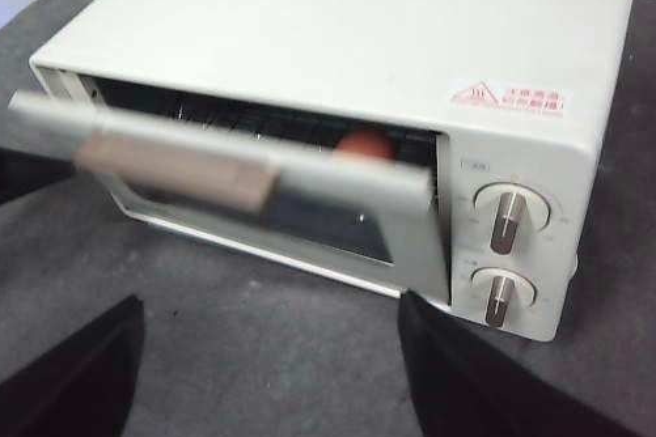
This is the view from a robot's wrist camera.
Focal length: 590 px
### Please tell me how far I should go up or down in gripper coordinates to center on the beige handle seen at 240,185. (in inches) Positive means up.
-2.0

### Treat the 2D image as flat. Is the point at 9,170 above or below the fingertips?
above

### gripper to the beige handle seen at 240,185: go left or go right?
left

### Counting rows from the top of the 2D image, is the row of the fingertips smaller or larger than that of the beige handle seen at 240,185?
larger

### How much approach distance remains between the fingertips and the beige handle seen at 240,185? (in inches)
7.5

